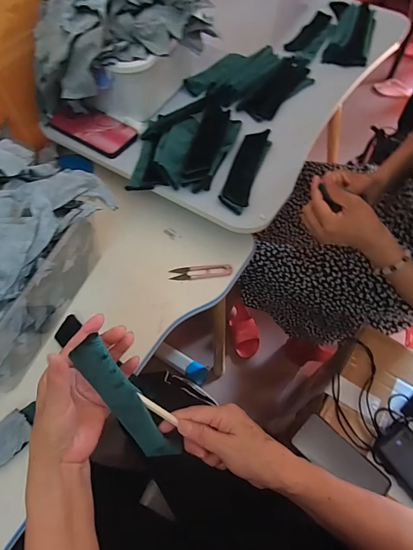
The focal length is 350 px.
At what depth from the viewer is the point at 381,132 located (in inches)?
50.38

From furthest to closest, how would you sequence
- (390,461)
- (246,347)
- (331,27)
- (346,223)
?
(246,347) → (331,27) → (390,461) → (346,223)

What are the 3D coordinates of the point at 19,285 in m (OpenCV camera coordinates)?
(-0.216, 0.012, 0.407)

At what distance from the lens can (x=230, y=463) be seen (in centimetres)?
35.6

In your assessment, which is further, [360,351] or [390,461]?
[360,351]

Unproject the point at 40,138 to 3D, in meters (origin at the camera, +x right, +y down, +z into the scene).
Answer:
(-0.324, -0.268, 0.687)

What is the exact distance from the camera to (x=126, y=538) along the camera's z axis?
1.909 ft

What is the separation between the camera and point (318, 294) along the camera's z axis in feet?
2.543

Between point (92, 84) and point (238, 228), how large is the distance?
1.089 feet

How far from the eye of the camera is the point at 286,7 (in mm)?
817

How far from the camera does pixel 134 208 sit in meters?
0.613

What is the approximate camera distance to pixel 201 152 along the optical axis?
1.915 feet

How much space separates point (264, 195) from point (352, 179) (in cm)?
15.4

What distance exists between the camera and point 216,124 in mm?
611

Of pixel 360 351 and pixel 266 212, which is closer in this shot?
pixel 266 212

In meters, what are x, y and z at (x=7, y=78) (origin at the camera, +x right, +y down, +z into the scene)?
(-0.338, -0.334, 0.598)

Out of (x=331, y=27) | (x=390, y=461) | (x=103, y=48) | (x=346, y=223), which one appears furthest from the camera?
(x=331, y=27)

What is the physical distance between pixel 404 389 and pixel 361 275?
0.770ft

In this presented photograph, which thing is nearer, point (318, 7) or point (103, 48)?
point (103, 48)

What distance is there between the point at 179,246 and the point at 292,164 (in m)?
0.247

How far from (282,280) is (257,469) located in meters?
0.485

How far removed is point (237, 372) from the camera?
1.171m

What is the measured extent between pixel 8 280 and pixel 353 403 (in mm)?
620
